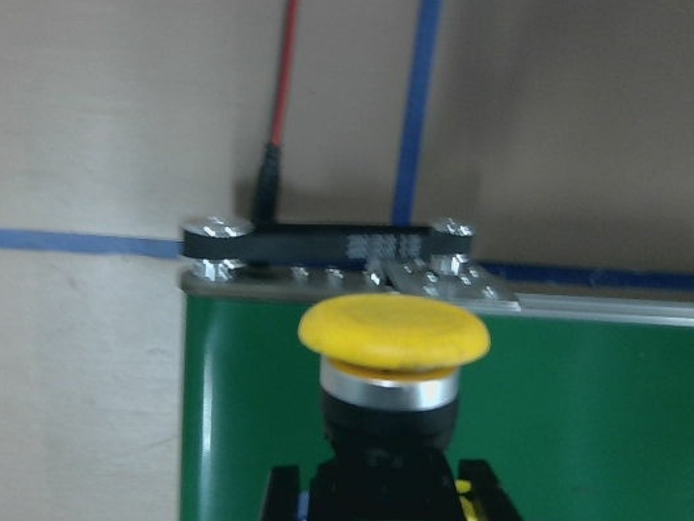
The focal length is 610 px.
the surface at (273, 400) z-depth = 0.245 m
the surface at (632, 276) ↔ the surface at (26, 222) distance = 0.307 m
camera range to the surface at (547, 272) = 0.319 m
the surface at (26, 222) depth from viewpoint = 0.288 m
